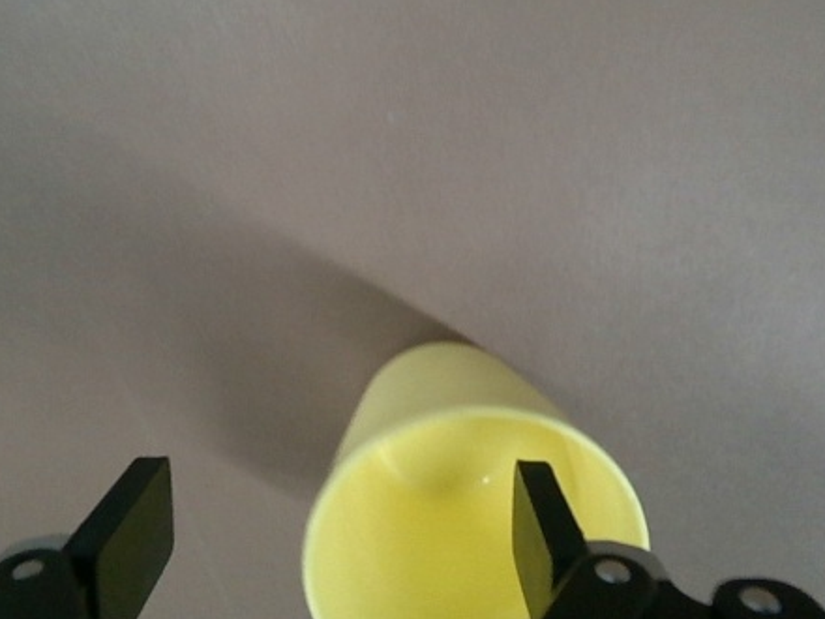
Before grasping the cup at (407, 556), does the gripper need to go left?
no
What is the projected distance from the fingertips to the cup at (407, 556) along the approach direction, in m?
0.039 m
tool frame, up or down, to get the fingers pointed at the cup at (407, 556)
down
